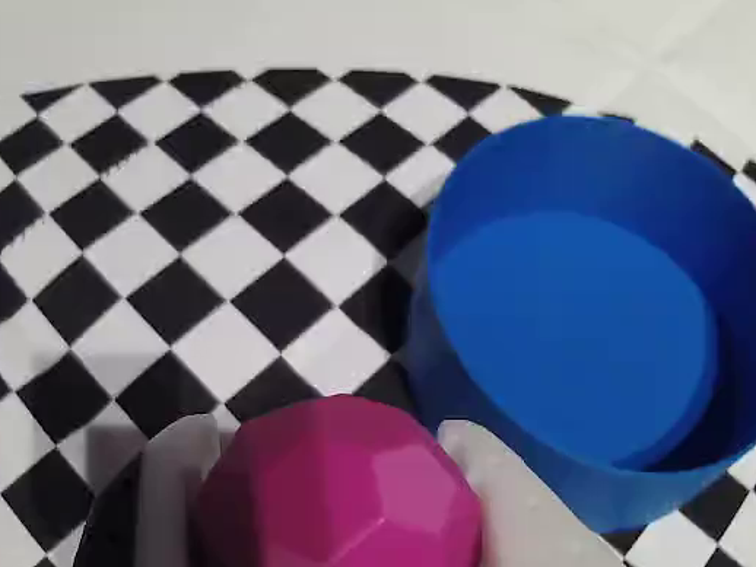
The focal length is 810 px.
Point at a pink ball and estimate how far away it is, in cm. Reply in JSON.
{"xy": [336, 519], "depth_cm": 8.0}
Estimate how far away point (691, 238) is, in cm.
21.9
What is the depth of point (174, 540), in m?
0.088
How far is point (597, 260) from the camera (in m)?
0.228
